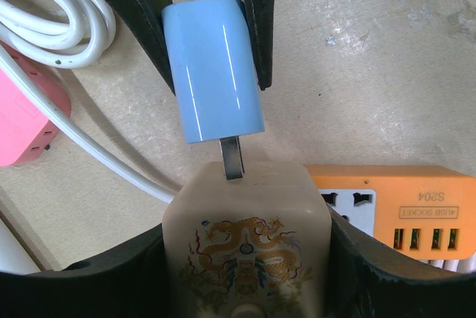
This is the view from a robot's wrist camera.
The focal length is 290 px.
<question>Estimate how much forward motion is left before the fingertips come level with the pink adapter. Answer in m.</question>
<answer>0.038 meters</answer>
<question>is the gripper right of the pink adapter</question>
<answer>yes</answer>
